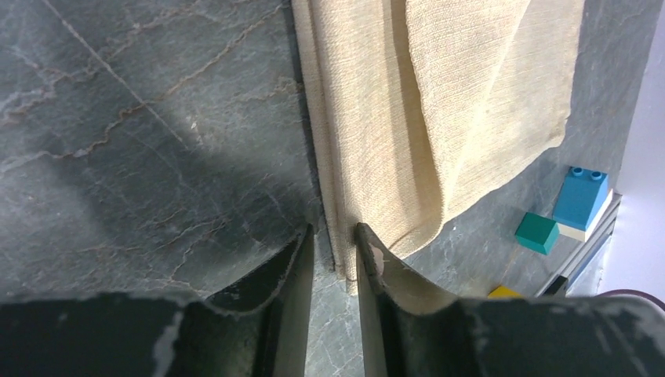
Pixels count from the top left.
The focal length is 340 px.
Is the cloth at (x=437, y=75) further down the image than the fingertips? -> No.
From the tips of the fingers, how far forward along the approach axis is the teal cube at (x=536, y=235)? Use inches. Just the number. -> 3.0
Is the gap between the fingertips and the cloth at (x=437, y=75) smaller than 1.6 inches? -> No.
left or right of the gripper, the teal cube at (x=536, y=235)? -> right
